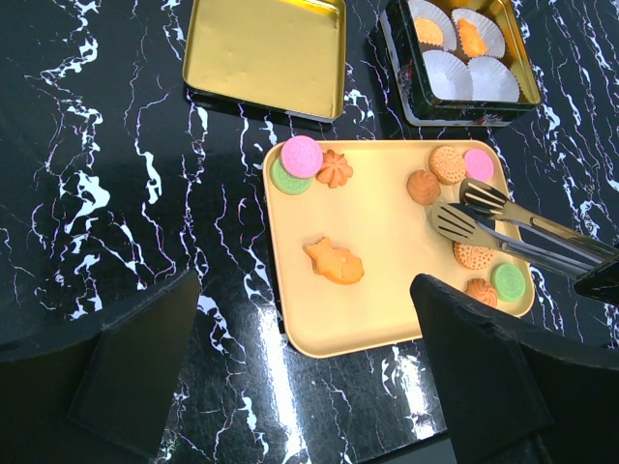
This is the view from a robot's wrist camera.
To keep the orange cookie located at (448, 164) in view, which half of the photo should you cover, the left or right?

left

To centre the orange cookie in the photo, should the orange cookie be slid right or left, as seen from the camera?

left

